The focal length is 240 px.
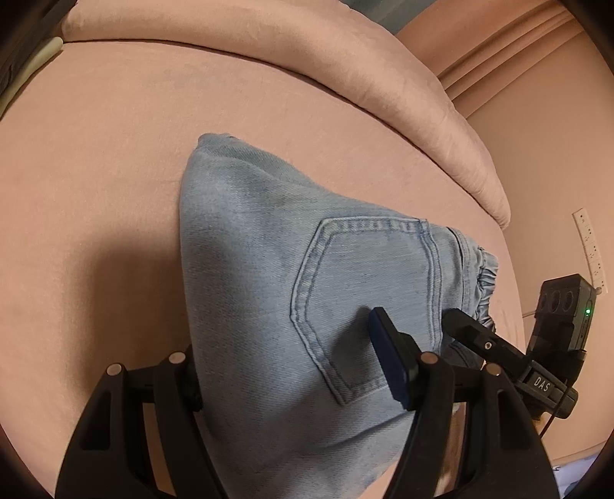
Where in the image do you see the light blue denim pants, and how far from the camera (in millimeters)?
[269,276], 111 millimeters

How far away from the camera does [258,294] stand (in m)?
0.106

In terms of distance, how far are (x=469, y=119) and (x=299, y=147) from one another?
1506 mm

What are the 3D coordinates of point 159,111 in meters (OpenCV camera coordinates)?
(-0.101, -0.096, 0.117)

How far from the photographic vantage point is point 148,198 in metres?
0.102

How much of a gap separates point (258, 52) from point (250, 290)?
0.245 metres

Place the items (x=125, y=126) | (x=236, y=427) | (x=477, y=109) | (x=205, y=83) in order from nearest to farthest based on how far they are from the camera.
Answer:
(x=236, y=427) < (x=125, y=126) < (x=205, y=83) < (x=477, y=109)

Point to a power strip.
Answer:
(591, 249)

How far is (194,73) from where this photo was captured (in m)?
0.144

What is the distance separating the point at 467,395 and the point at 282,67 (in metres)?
0.323

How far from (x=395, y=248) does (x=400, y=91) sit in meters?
0.249

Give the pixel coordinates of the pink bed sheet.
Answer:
[96,173]

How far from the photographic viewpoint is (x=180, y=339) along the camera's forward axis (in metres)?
0.093

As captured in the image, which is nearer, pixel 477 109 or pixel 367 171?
pixel 367 171

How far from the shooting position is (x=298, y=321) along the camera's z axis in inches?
4.37

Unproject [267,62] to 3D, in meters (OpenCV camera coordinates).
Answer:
(-0.045, -0.216, 0.203)

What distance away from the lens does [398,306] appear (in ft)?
0.456

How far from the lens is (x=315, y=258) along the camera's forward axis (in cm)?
12.5

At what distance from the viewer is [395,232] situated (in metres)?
0.151

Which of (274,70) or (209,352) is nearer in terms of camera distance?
(209,352)

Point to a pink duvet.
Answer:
(345, 76)
